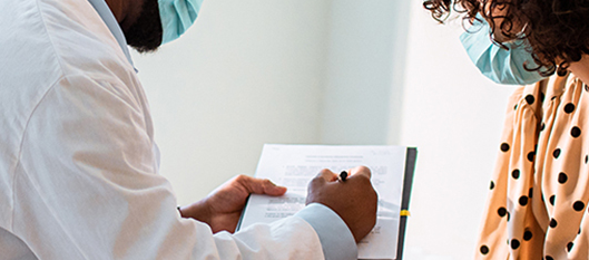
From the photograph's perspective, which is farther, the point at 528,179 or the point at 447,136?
the point at 447,136

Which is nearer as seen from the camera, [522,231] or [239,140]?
[522,231]

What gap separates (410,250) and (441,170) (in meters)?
0.46

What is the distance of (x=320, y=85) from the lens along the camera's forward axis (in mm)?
3086

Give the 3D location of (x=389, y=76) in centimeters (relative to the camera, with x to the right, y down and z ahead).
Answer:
(35, -20, 273)

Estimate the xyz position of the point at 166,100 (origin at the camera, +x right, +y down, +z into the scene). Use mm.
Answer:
(-446, -103, 2677)

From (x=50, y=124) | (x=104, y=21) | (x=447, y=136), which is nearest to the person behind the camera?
(x=50, y=124)

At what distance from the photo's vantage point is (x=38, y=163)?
918 millimetres

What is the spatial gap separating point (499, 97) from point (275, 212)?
116cm

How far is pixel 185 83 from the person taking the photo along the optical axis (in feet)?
8.93

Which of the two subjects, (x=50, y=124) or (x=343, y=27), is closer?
(x=50, y=124)

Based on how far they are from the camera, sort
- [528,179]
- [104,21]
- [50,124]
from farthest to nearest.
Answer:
[528,179] → [104,21] → [50,124]

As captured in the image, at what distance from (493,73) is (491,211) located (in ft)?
0.98

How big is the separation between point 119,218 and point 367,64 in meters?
2.01

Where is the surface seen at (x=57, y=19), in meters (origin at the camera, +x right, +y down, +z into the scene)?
(-0.31, -0.15, 1.01)

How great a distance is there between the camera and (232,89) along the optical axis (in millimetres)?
2857

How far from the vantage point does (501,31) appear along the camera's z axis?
1.29 m

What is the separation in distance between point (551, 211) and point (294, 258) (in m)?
0.57

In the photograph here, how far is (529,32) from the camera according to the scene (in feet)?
3.98

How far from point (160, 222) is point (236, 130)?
1967 millimetres

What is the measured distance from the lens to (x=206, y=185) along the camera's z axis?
2834mm

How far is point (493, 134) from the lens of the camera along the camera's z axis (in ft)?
7.56

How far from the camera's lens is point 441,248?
2.54m
